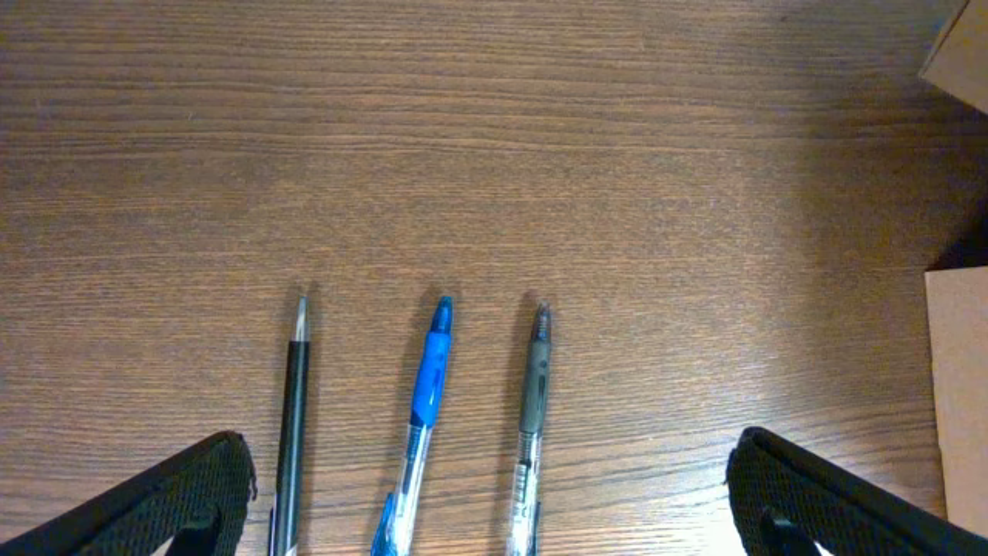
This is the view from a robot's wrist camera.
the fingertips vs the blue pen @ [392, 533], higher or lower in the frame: higher
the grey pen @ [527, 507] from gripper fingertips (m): 0.142
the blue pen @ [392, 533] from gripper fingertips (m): 0.149
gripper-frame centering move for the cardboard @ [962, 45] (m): right by 0.206 / up by 0.068
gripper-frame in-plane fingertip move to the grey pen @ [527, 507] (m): right by 0.015 / down by 0.115
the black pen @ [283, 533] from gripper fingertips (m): 0.164
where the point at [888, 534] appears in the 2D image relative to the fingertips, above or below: below
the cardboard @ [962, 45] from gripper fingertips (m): 0.276
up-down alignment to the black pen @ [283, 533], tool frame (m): down by 0.118
